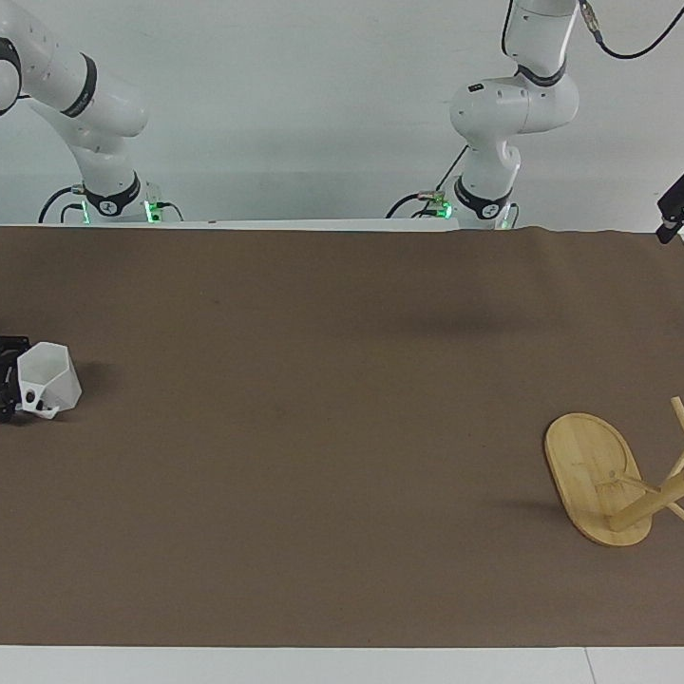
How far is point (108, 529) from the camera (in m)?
0.870
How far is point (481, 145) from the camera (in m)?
1.163
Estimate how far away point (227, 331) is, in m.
1.088
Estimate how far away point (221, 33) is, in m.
1.510
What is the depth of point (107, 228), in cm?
124.8
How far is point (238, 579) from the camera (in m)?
0.833
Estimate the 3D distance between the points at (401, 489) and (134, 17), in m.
1.320
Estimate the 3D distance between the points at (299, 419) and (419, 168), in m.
1.203
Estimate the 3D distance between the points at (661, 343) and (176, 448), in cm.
90.4
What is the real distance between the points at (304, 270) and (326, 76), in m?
0.743
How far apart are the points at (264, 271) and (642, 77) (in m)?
1.307
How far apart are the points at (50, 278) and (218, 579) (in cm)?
67.5
